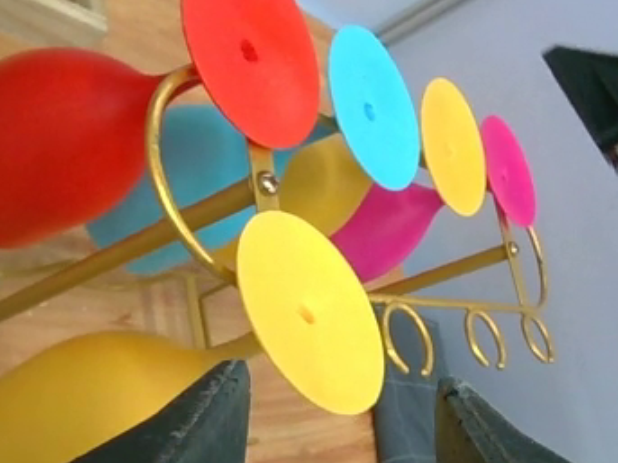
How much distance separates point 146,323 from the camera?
0.619 metres

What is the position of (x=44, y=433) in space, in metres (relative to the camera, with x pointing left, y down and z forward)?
(0.101, 0.077, 0.266)

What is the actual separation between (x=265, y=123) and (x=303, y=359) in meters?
0.085

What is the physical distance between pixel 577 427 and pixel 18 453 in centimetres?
78.6

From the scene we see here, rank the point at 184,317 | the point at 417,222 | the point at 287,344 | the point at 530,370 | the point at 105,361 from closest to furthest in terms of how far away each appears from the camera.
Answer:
the point at 287,344
the point at 105,361
the point at 417,222
the point at 184,317
the point at 530,370

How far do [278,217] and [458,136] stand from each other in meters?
0.178

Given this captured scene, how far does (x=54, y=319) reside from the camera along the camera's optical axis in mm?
550

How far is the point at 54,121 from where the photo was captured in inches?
11.20

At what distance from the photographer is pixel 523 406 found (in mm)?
933

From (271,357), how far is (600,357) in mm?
790

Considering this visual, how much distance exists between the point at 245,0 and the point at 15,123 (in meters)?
0.105

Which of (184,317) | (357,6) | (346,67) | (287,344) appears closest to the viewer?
(287,344)

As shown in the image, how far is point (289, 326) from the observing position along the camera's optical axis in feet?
0.739

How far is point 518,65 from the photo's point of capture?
40.82 inches

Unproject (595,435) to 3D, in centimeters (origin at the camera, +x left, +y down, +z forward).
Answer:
(-36.8, 26.1, 86.5)

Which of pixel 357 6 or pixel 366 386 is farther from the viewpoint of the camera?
pixel 357 6

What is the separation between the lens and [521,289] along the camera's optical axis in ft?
1.394

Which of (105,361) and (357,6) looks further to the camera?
(357,6)

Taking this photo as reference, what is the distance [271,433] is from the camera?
0.688 meters

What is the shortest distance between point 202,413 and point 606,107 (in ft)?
1.446

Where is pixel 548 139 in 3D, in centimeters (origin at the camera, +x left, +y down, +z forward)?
(-33.6, -12.8, 98.7)

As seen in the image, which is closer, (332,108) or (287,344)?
(287,344)

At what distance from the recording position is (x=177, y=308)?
0.654 m
